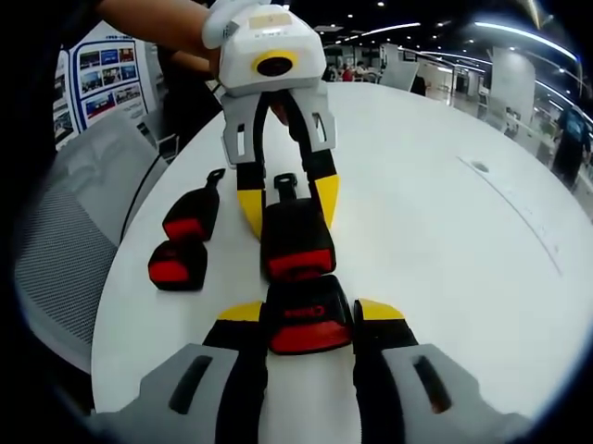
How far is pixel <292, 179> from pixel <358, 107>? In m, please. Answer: 0.478 meters
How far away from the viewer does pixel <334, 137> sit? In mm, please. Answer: That's 161 millimeters.
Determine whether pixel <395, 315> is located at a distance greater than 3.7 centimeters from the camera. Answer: Yes.
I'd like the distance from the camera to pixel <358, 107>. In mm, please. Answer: Maybe 546 millimeters.
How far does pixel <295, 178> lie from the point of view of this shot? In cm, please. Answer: Looks like 24.3 centimeters.
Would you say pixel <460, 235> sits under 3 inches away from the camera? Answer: No.
